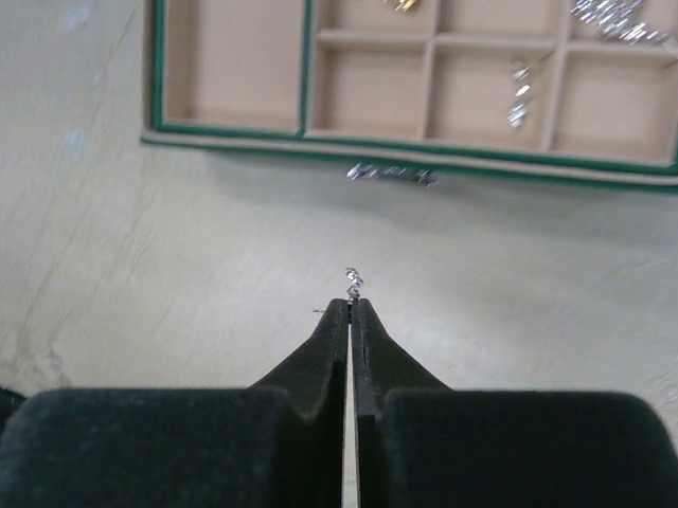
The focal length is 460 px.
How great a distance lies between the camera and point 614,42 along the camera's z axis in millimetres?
176

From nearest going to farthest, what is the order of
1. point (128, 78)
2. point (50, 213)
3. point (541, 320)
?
point (541, 320)
point (128, 78)
point (50, 213)

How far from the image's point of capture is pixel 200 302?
11.05 inches

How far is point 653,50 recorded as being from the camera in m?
0.166

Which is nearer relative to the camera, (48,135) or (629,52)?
(629,52)

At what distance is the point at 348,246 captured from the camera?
0.257 meters

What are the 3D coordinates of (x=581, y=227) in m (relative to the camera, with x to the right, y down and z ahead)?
(0.124, -0.014, 0.231)

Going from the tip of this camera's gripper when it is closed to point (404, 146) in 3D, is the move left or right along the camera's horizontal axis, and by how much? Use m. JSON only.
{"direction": "right", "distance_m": 0.022}

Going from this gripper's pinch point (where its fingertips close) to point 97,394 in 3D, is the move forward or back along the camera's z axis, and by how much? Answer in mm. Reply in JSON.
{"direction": "back", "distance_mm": 115}

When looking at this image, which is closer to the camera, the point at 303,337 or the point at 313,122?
the point at 313,122

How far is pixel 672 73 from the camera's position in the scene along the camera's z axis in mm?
168

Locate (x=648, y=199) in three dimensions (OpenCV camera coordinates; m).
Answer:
(0.155, -0.027, 0.223)

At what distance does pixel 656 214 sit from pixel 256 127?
19.8cm

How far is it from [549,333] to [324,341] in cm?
18.3

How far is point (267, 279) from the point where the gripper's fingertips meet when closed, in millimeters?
128

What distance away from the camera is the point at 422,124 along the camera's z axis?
18.5 centimetres

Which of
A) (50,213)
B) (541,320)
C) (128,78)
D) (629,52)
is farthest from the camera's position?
(50,213)

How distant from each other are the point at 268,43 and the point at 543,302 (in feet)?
0.615

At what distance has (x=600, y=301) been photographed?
0.772 ft

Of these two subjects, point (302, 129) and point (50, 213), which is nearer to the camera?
point (302, 129)

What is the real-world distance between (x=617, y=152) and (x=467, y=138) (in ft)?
0.193

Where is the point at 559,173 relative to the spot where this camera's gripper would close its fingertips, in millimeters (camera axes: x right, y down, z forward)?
(81, -49, 24)

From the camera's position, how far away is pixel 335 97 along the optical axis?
0.203 metres

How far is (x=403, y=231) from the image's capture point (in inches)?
9.83

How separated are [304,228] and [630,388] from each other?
198mm

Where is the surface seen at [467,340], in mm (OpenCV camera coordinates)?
(72, 48, 253)

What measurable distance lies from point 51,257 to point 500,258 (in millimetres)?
274
